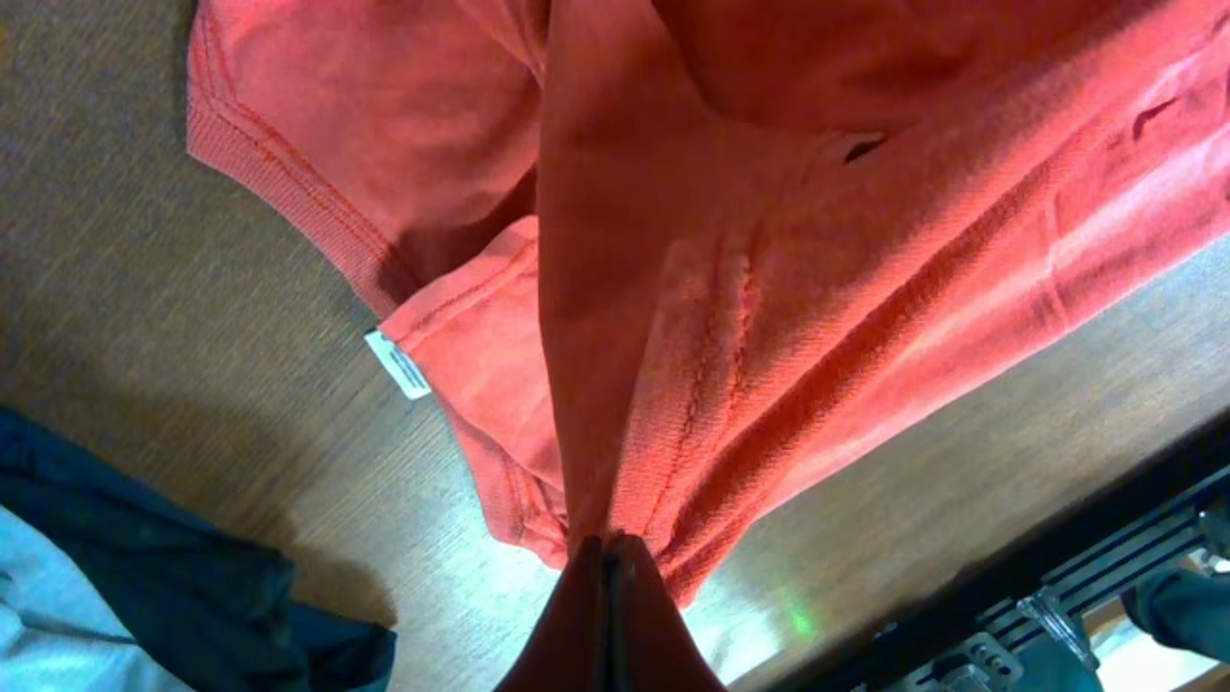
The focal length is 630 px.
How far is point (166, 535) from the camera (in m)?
0.25
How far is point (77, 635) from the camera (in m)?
0.21
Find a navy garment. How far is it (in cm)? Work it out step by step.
Location: (195, 587)
Edges: (142, 644), (206, 524)
Size in the image = sqrt((206 - 142)**2 + (644 - 524)**2) = 136 px
True size ~ 5.3 cm
Depth = focal length * true size / size in the image = 630 * 5.3 / 136 = 24.6 cm
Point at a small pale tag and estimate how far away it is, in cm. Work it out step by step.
Location: (394, 362)
Edges: (373, 332), (423, 397)
Size in the image = sqrt((423 - 373)**2 + (397 - 332)**2) = 82 px
True size ~ 3.3 cm
Depth = focal length * true size / size in the image = 630 * 3.3 / 82 = 25.4 cm
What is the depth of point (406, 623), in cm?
32.2
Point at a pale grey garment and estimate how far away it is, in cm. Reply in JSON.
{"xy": [70, 650], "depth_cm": 20.2}
